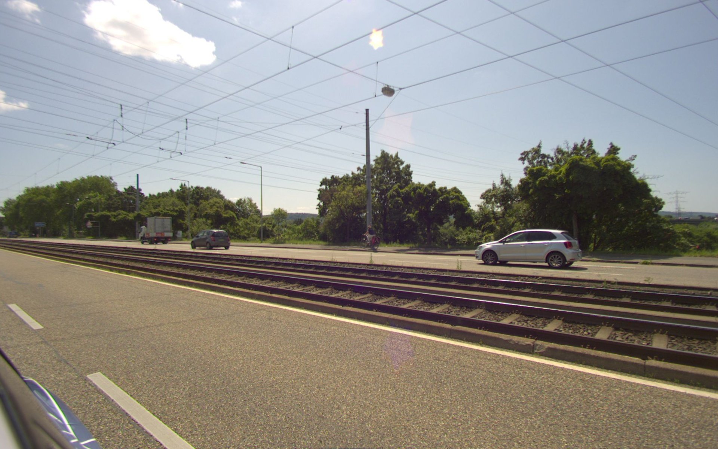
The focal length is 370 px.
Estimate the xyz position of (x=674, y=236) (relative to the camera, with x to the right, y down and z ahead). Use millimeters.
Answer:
(18942, 752, 22019)

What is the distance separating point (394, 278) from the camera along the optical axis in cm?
1166

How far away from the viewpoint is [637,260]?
16079 millimetres

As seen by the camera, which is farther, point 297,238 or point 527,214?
point 297,238

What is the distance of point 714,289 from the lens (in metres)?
7.68

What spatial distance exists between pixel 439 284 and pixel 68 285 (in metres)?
10.1

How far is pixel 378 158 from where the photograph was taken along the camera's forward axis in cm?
3656

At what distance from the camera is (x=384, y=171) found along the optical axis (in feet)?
116

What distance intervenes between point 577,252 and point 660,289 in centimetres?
514

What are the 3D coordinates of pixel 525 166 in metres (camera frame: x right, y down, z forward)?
(11.30, -3.64, 24.55)

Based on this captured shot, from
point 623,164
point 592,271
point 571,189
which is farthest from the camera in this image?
point 571,189

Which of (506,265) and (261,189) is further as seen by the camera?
(261,189)

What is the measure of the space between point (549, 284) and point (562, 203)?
48.0 feet

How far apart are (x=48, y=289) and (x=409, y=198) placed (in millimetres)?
22164

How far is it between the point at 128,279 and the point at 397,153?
3060 centimetres

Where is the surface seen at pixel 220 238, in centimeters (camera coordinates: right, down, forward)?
(-1013, 116, 2846)

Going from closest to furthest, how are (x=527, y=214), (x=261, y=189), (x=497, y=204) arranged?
1. (x=527, y=214)
2. (x=497, y=204)
3. (x=261, y=189)

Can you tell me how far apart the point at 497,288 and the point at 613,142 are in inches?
893

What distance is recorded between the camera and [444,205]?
27350mm

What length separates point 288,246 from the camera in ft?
114

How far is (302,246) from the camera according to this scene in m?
34.3

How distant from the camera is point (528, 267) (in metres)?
14.0

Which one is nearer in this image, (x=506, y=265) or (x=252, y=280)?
(x=252, y=280)
